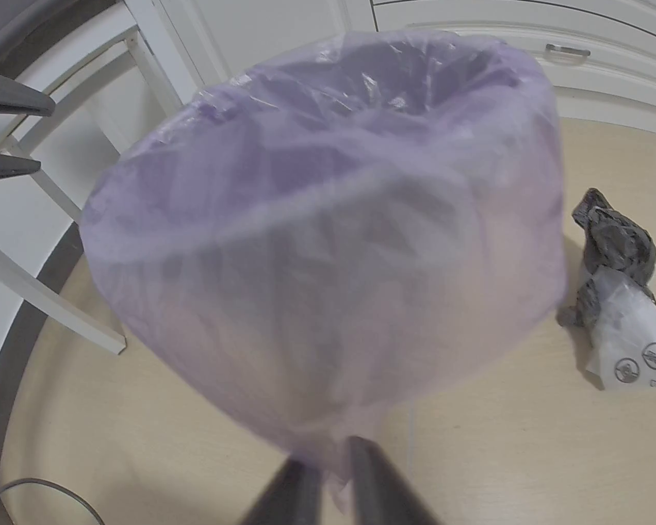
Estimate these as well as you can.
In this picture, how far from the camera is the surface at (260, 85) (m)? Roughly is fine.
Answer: 0.20m
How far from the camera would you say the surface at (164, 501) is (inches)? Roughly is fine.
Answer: 8in
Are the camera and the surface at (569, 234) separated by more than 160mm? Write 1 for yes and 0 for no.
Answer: 1
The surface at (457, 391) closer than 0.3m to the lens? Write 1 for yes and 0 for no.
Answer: 1
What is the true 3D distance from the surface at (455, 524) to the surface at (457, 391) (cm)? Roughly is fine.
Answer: 12cm
